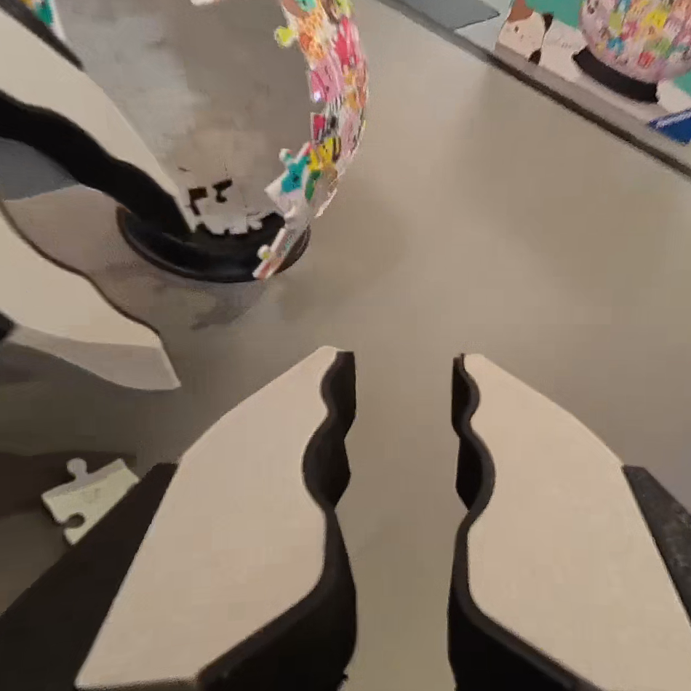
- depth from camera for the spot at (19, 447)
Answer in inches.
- Around 8.3in.
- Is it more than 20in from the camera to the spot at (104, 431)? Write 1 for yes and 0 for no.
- 0
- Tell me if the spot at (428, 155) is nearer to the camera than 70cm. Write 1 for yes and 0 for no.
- 1
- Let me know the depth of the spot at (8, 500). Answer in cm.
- I'd estimate 19.7cm.
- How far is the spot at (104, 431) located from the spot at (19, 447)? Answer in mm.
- Looks like 26mm.
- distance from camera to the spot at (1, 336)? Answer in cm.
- About 14.1cm from the camera.
